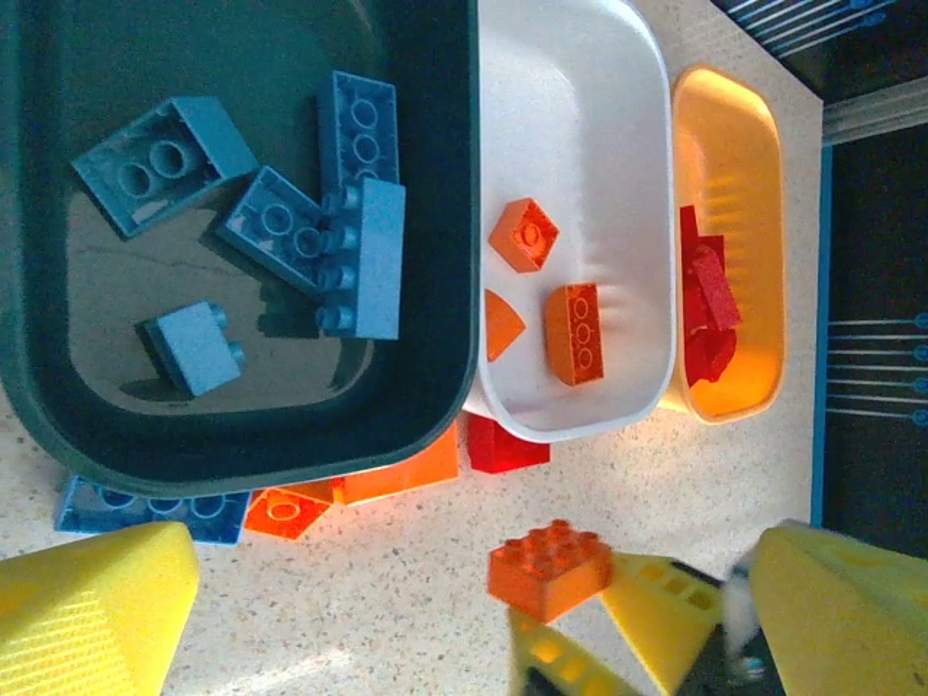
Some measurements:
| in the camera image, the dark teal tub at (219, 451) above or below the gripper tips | above |
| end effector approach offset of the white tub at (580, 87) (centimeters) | 34.5 |
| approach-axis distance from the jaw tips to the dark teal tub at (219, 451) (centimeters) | 10.5 |
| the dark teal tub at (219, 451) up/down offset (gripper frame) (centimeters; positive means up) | -6.1 |
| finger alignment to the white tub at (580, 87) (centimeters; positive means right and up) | 7.0, 5.7 |
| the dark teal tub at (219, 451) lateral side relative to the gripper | left |
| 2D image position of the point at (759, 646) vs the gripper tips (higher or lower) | lower |
